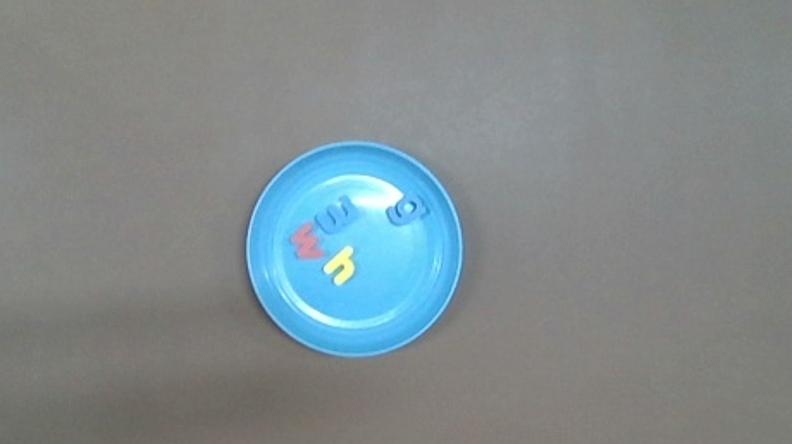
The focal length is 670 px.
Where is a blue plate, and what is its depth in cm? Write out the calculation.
Position in the image: (357, 229)
Endpoints: (247, 249), (462, 249)
Apparent size = 462 − 247 = 215 px
True size ≈ 19.7 cm
Distance = focal length × true size / apparent size = 670 × 19.7 / 215 = 61.4 cm
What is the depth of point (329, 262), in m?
0.627
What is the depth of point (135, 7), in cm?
60.9
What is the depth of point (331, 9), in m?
0.612
